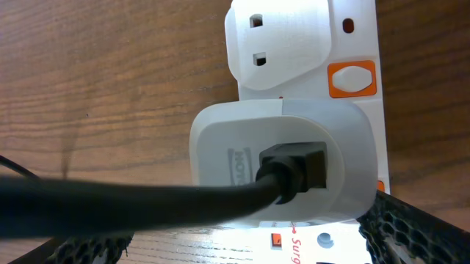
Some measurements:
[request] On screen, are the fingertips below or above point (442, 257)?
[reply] Above
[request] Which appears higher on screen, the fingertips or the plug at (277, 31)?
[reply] The plug at (277, 31)
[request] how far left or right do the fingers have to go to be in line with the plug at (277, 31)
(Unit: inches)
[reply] Right 0.8 in
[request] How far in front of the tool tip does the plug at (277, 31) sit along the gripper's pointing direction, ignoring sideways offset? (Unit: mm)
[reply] 44 mm
